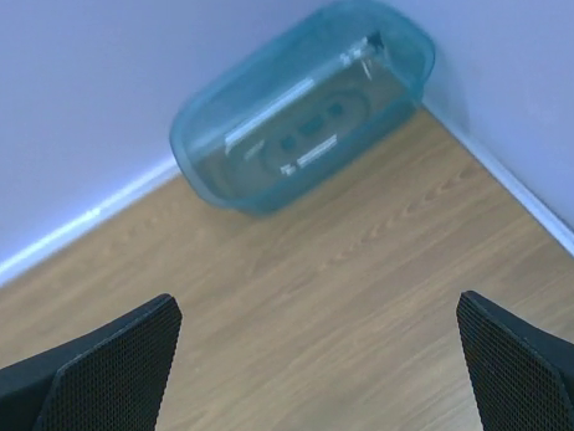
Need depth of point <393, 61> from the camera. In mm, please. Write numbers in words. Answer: Six hundred eighty-eight millimetres
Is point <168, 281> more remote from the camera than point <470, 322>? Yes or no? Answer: Yes
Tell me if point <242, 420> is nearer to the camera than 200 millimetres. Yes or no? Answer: No
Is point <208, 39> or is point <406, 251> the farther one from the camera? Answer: Point <208, 39>
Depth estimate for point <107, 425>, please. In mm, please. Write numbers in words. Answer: One hundred seven millimetres
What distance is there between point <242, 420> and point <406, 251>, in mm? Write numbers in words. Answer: Two hundred sixty-one millimetres
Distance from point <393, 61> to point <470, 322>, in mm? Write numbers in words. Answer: Six hundred fourteen millimetres
